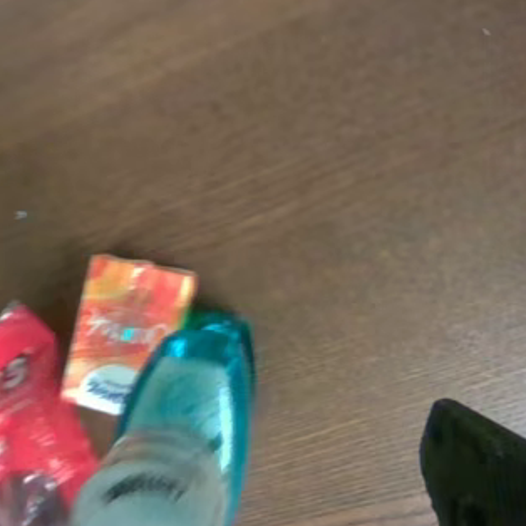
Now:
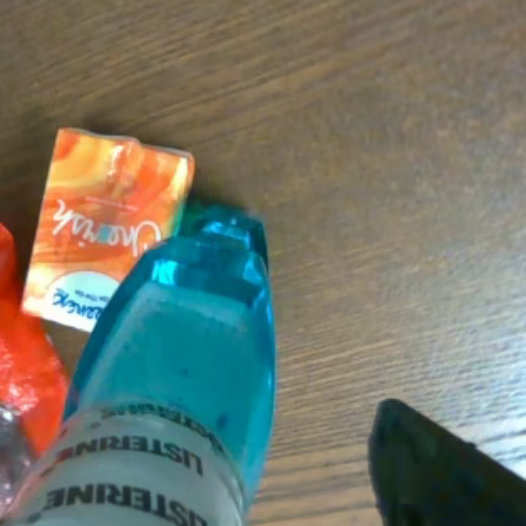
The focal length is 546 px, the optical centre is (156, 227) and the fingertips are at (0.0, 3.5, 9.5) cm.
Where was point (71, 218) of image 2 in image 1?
[101, 323]
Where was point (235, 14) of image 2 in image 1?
[222, 169]
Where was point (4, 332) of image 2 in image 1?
[47, 415]
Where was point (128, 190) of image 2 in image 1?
[145, 300]
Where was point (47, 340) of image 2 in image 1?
[81, 424]
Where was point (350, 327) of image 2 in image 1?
[326, 408]
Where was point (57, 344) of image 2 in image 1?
[89, 426]
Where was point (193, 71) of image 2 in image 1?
[193, 210]
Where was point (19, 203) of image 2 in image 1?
[58, 312]
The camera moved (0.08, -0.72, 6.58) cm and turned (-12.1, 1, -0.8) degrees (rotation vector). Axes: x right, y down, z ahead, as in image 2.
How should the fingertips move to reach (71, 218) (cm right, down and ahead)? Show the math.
Same point in image 1: (101, 323)
Lens distortion: small
With the camera's turn undone = (101, 323) rotated by (12.1, -1, 0.8) degrees = (92, 206)
Shift in x = 92 - 71 = 21 px
Pixels from centre = 92 - 156 = -64 px
Depth = (focal length * move right - pixels from centre * move ahead) / shift = (546 * 0.08 - (-64) * 6.58) / 21 = (43.68 - (-421.12)) / 21 = 464.8 / 21 = 22.1 cm
Right of the camera = (x - centre x) * depth / focal length = (71 - 156) * 22.1 / 546 = -3.4 cm
Down from the camera = (y - centre y) * depth / focal length = (218 - 227) * 22.1 / 546 = -0.4 cm
Offset = (right, down, depth) - fingertips = (-3.4, -0.4, 22.1) - (0.0, 3.5, 9.5) = (-3.4, -3.9, 12.6) cm
Between the fingers? no
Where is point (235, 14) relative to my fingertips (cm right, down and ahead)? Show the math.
Same point in image 1: (222, 169)
Lens distortion: small
With the camera's turn undone = (222, 169) rotated by (12.1, -1, 0.8) degrees = (217, 49)
Shift in y = 49 - 14 = 35 px
Pixels from centre = 49 - 227 = -178 px
Depth = (focal length * move down - pixels from centre * move ahead) / shift = (546 * (-0.72) - (-178) * 6.58) / 35 = (-393.12 - (-1171.24)) / 35 = 778.12 / 35 = 22.2 cm
Right of the camera = (x - centre x) * depth / focal length = (235 - 156) * 22.2 / 546 = 3.2 cm
Down from the camera = (y - centre y) * depth / focal length = (14 - 227) * 22.2 / 546 = -8.7 cm
Offset = (right, down, depth) - fingertips = (3.2, -8.7, 22.2) - (0.0, 3.5, 9.5) = (3.2, -12.2, 12.7) cm
Between the fingers? no
